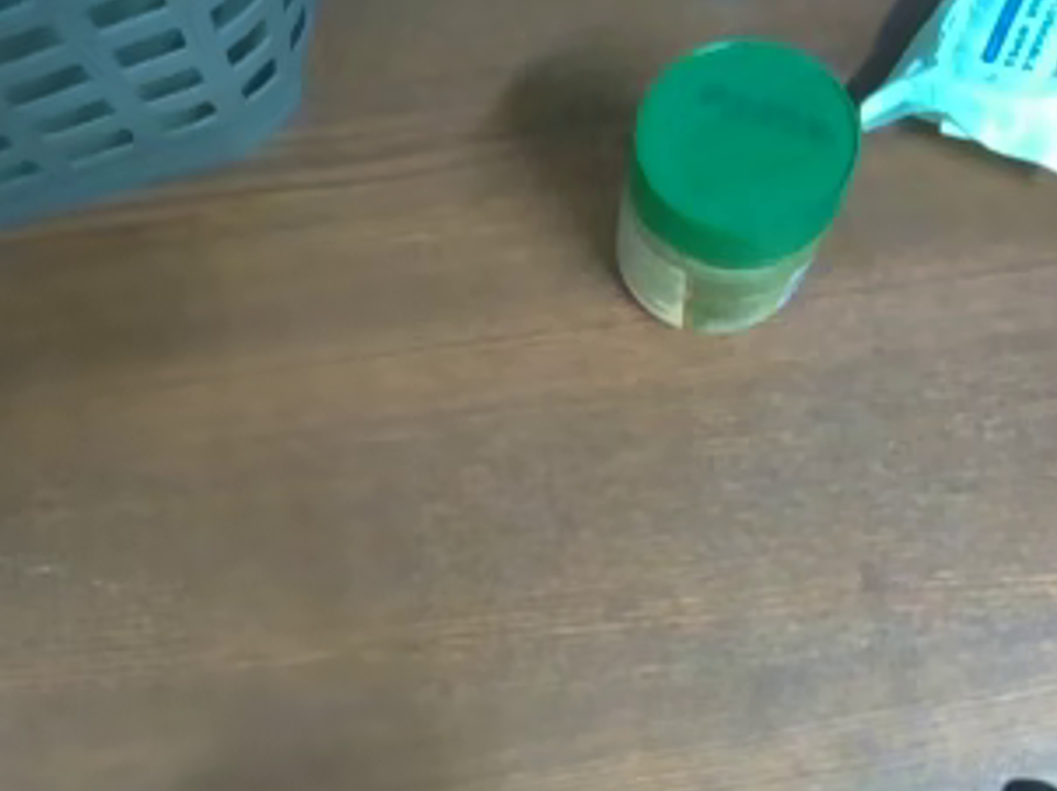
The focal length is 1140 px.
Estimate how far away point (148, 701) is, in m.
0.394
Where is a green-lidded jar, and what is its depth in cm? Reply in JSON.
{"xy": [743, 141], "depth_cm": 33.7}
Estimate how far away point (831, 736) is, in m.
0.365
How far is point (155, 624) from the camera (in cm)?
40.2
